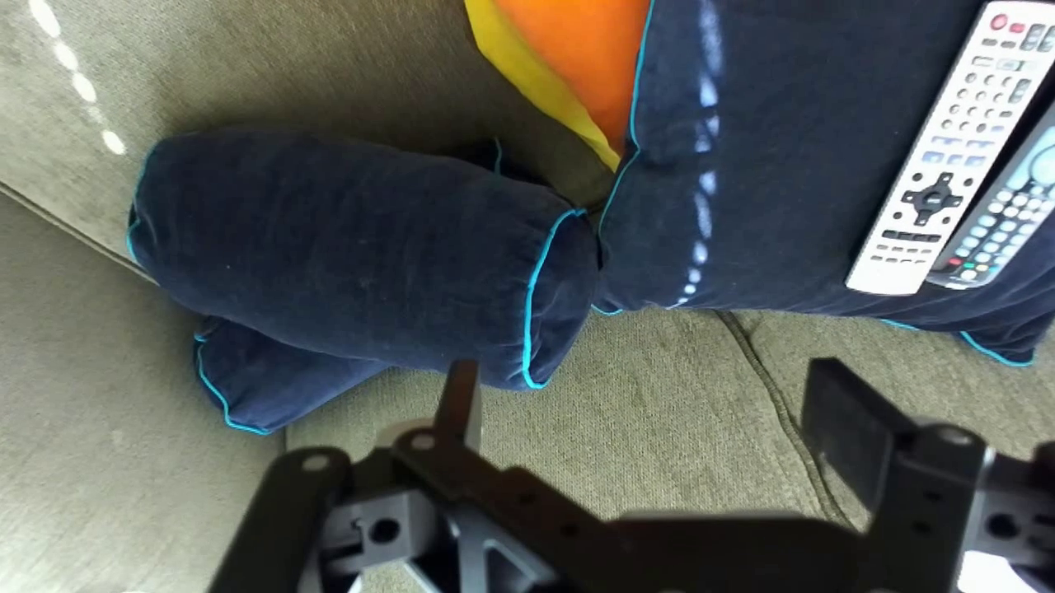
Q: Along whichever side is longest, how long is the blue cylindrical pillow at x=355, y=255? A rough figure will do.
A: 407mm
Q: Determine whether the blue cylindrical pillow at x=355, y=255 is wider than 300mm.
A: nope
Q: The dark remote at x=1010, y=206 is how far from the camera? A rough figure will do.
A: 389mm
